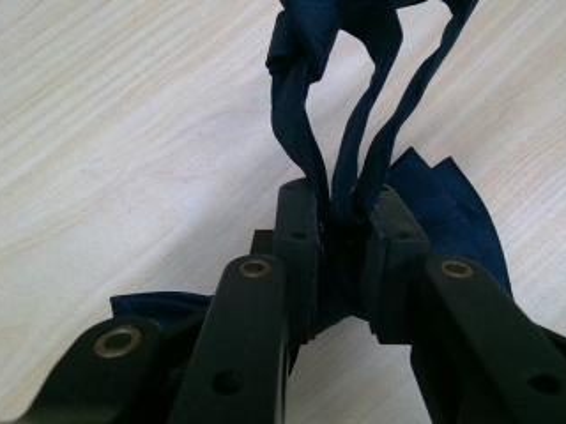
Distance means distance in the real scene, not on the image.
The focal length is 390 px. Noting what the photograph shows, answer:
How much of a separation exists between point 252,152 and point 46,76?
99 mm

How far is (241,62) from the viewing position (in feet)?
0.55

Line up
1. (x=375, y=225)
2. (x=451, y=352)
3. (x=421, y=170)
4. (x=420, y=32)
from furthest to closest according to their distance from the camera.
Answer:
(x=420, y=32)
(x=421, y=170)
(x=375, y=225)
(x=451, y=352)

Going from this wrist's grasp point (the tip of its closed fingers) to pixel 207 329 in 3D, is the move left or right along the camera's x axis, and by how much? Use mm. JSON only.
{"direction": "left", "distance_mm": 29}

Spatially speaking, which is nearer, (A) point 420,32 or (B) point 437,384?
(B) point 437,384

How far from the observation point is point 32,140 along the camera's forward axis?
0.17 metres

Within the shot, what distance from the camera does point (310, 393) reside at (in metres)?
0.14

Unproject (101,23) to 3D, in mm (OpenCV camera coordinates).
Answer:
(-81, -85, 178)

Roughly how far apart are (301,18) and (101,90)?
118mm

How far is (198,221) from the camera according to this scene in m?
0.16

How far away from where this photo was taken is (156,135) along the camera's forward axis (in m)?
0.17

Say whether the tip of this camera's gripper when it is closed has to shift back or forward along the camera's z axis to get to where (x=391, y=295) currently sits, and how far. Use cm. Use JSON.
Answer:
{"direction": "back", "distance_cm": 2.8}

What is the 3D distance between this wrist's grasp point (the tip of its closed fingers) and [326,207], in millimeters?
9

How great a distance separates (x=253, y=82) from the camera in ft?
0.55

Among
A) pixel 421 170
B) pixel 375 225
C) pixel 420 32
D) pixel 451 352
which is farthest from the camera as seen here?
pixel 420 32

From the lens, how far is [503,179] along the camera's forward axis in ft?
0.49

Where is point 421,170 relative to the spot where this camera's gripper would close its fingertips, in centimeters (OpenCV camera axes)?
(3.5, -1.8, 3.1)

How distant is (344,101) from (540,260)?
0.10m

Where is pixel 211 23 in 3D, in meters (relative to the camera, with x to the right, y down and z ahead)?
(-0.032, -0.084, 0.173)

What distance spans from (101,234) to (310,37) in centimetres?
12.0

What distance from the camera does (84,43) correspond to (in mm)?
177

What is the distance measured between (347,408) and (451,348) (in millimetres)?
97

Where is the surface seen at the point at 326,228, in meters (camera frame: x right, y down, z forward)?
(0.012, 0.005, 0.105)

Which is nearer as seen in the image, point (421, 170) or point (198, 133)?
point (421, 170)

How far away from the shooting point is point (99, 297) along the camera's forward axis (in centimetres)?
15.9

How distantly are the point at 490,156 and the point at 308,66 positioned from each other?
0.321 feet
